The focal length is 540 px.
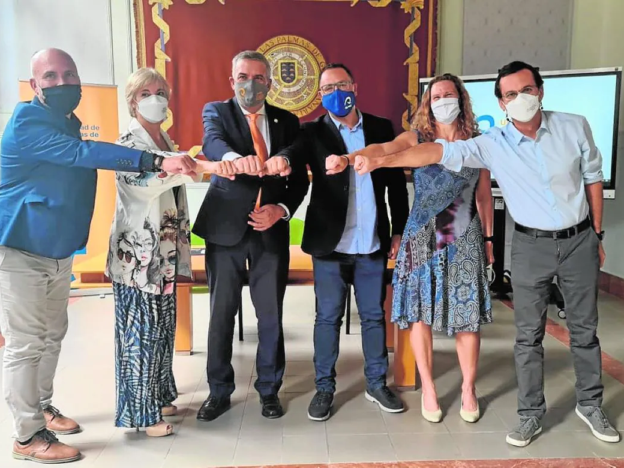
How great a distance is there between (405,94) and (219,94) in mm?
1887

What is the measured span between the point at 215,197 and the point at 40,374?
3.62ft

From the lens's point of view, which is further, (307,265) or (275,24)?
(275,24)

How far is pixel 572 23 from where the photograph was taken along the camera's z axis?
546 centimetres

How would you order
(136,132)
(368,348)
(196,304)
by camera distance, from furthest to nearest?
(196,304)
(368,348)
(136,132)

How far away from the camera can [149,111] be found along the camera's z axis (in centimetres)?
224

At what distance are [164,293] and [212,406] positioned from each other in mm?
643

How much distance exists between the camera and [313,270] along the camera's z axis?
106 inches

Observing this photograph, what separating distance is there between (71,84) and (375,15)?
396 cm

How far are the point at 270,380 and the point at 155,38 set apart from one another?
13.1 ft

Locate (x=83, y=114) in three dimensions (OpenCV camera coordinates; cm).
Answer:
(-212, -110, 495)

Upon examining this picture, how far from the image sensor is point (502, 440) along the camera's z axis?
2370 mm

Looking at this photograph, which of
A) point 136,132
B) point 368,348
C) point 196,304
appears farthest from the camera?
point 196,304

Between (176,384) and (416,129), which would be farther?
(176,384)

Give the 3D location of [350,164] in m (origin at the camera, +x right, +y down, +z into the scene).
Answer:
(0.16, -0.29, 2.24)

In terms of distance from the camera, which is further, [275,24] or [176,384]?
[275,24]

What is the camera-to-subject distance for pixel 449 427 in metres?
2.50

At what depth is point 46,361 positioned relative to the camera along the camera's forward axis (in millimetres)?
2372

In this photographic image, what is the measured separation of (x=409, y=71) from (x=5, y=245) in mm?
4382

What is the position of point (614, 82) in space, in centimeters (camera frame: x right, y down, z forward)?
(245, -123, 439)

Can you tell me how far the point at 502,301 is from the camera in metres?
4.92

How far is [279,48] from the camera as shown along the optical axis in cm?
537

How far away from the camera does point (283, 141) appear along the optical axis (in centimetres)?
250
